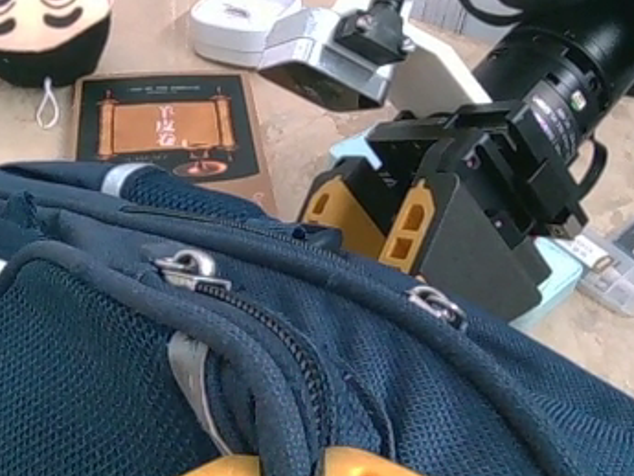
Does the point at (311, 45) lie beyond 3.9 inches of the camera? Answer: Yes
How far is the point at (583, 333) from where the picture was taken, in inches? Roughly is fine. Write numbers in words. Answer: Nineteen inches
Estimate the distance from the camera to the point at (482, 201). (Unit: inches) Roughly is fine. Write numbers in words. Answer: Ten inches
